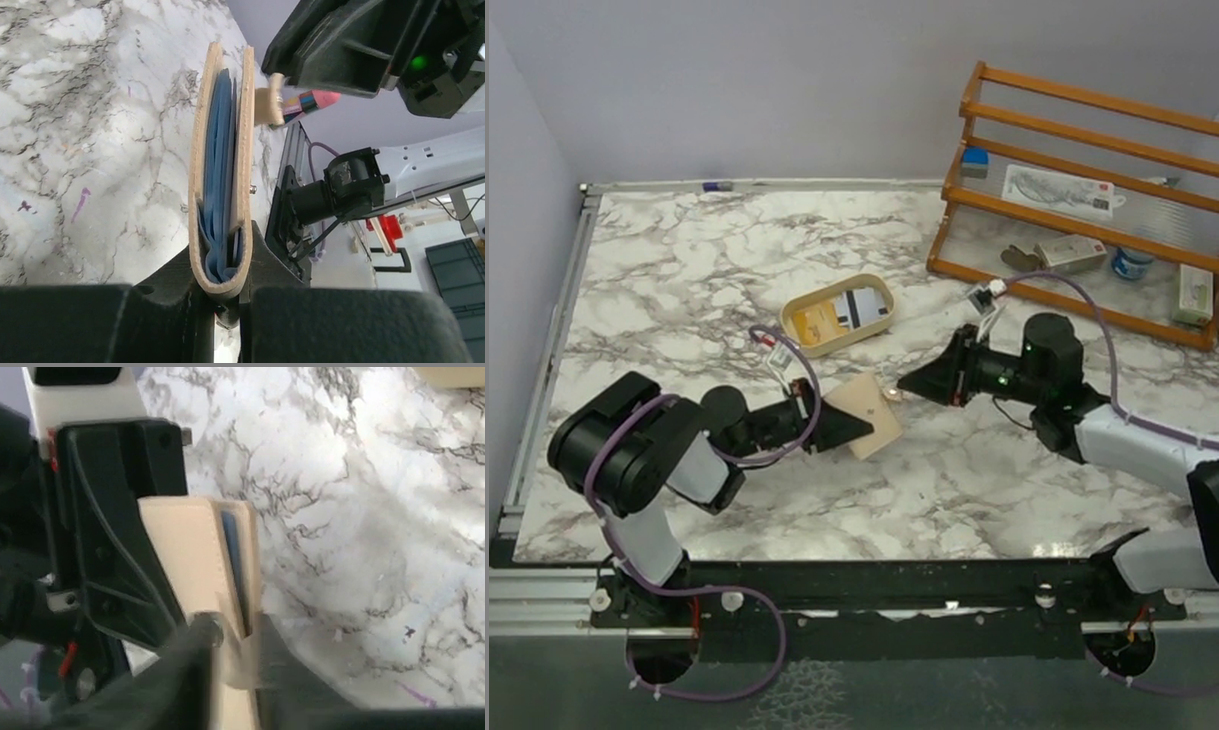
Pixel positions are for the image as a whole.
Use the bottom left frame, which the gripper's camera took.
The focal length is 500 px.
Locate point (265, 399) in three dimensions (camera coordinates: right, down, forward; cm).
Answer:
(2.0, -12.9, 43.2)

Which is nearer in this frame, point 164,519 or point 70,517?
point 164,519

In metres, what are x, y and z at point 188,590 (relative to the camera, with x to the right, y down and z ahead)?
(-0.022, 0.017, 0.208)

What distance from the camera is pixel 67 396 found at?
241 mm

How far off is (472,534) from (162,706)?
8.93 inches

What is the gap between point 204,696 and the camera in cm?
10.6

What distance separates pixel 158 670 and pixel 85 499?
161 millimetres

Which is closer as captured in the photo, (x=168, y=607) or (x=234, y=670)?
(x=234, y=670)

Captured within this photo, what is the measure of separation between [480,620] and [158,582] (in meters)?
0.157

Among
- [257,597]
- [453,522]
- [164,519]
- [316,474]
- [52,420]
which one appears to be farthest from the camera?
[316,474]

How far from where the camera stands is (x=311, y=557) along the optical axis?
0.335 metres

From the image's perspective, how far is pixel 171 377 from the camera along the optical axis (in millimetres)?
578

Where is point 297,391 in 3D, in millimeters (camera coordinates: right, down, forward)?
(45, -127, 403)

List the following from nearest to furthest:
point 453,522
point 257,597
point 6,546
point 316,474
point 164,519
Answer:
point 257,597 → point 164,519 → point 453,522 → point 6,546 → point 316,474

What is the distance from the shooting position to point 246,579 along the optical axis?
0.180 meters

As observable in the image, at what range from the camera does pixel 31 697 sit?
1.850 feet

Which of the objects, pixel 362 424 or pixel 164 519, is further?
pixel 362 424

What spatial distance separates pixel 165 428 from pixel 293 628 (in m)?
0.154

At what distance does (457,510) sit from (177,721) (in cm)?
23.7

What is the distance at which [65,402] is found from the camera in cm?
24.1

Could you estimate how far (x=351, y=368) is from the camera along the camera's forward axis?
0.367 meters

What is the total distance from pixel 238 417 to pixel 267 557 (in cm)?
15.4

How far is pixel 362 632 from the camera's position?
287 mm
